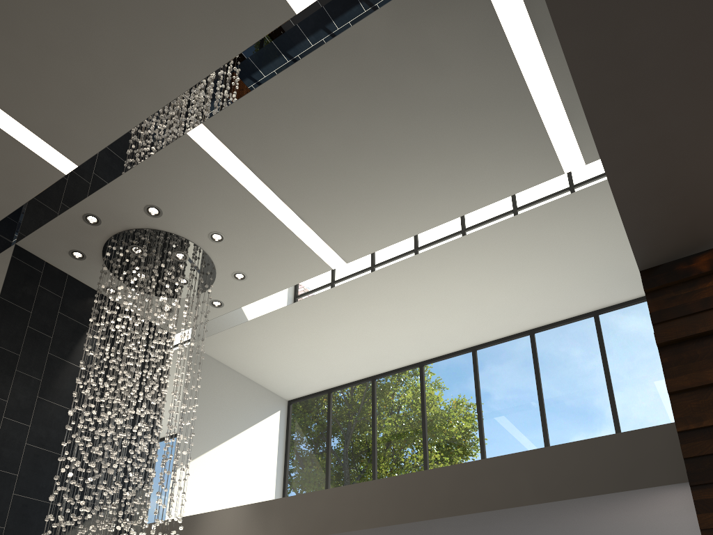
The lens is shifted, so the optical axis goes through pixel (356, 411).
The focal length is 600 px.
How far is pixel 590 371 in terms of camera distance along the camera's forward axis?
7772 mm

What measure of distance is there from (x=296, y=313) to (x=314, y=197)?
2152 mm

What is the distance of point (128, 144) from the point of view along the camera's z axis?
558cm

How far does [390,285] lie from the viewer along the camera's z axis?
753 cm

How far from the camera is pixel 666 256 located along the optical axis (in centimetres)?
218

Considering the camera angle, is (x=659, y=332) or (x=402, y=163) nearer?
(x=659, y=332)

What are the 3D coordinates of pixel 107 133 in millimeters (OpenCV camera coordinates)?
(-2269, -2537, 5473)

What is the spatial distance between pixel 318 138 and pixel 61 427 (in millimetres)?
4238

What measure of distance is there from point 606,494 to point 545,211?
124 inches

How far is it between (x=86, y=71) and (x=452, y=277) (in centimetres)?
435

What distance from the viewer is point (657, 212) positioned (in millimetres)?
1980

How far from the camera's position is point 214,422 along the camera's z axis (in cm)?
894

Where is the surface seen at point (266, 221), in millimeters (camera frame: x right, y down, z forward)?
(-977, -2058, 6508)

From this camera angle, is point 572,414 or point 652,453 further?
point 572,414

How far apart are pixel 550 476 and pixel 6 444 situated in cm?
544

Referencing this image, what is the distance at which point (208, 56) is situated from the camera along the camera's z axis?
4.80 meters

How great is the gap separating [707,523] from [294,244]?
226 inches

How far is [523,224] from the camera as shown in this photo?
6.53 m

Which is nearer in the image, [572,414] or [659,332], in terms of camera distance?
[659,332]

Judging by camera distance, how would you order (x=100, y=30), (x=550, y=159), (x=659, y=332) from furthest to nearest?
1. (x=550, y=159)
2. (x=100, y=30)
3. (x=659, y=332)

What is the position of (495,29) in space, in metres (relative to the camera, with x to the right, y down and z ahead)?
(1.06, -2.92, 4.59)

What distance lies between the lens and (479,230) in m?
6.62

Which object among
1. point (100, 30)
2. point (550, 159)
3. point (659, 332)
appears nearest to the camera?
point (659, 332)
